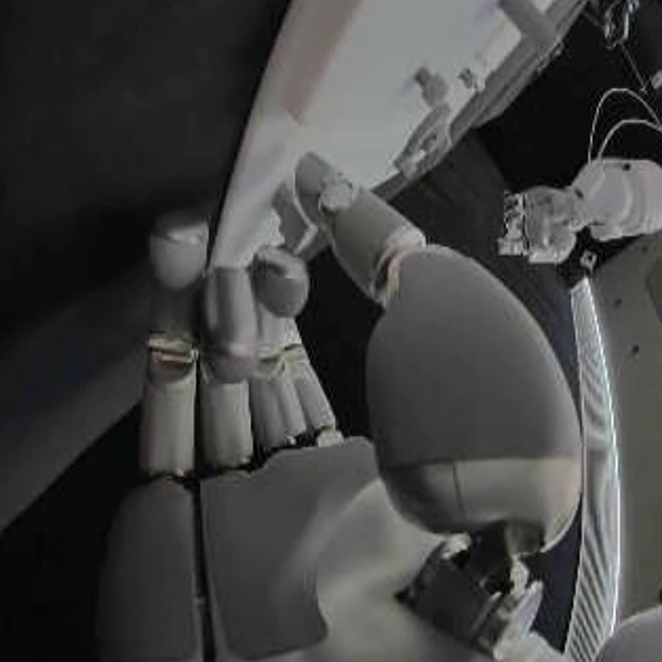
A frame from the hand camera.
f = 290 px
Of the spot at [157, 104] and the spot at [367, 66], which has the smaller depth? The spot at [157, 104].
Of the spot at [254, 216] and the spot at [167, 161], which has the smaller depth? The spot at [167, 161].
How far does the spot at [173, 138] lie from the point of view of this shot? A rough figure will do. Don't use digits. Seventy-one millimetres.
